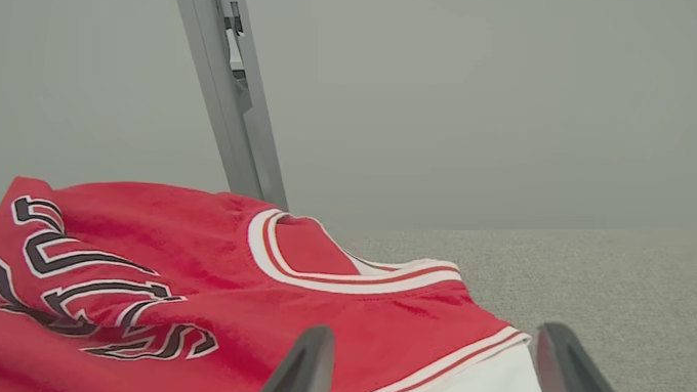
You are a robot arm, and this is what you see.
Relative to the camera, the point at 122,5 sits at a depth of 25 inches.
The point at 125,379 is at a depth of 9 inches.
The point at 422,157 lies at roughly 25 inches from the camera.
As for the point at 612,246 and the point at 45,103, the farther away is the point at 45,103.
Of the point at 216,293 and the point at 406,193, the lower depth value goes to the point at 216,293.
